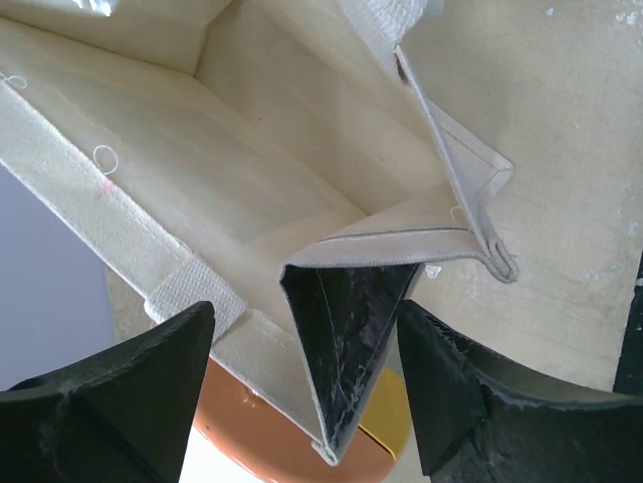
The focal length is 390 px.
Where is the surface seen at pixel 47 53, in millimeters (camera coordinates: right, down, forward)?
(-177, -121, 245)

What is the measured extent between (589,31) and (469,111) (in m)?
0.107

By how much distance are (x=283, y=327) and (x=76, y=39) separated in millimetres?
285

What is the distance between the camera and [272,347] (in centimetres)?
17.2

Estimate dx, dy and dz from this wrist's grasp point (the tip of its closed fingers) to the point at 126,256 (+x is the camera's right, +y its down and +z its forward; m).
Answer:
(-0.085, -0.020, 0.033)

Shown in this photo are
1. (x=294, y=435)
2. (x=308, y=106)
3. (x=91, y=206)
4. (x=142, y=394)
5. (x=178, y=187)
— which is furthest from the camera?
(x=308, y=106)

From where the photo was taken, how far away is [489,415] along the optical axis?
7.0 centimetres

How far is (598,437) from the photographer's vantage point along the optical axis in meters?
0.047

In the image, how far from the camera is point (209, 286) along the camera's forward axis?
181 mm

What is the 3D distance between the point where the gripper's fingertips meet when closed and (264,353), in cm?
3.6

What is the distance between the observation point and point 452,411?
89mm

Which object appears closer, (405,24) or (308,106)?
(405,24)

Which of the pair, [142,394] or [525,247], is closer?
[142,394]

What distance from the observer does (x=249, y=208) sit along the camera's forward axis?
0.237 m

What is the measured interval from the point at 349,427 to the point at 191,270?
0.325ft

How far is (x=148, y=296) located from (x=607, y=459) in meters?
0.170

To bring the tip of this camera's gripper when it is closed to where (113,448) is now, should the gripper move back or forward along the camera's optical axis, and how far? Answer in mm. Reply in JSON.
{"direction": "back", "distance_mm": 71}

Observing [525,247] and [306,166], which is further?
[306,166]

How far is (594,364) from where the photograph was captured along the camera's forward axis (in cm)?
37.9

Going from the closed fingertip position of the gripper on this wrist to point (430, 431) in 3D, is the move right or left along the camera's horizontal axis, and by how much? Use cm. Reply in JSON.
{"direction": "right", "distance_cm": 3.7}

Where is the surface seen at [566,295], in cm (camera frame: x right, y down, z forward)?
(23.1, 4.9, 37.3)

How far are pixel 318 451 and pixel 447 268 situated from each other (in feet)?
0.978

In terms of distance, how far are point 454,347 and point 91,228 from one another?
0.170 meters

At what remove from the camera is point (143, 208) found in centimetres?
19.3

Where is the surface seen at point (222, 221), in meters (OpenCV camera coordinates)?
(-0.056, -0.012, 0.210)

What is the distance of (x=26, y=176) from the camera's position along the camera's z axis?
0.603 ft

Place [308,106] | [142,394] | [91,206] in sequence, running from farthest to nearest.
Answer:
[308,106]
[91,206]
[142,394]
